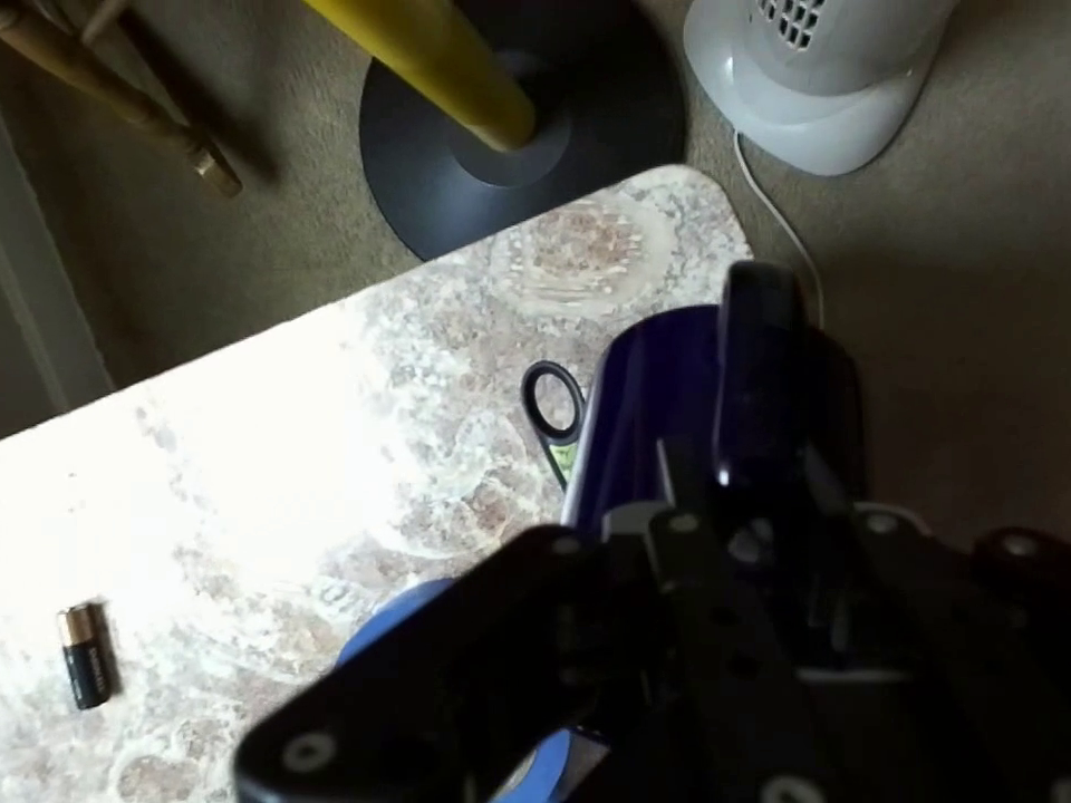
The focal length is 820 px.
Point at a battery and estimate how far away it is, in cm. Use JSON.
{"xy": [83, 656], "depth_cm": 38.8}
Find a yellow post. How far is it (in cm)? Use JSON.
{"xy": [421, 37], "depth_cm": 52.1}
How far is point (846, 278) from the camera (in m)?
0.87
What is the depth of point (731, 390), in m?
0.17
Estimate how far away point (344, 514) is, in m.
0.37
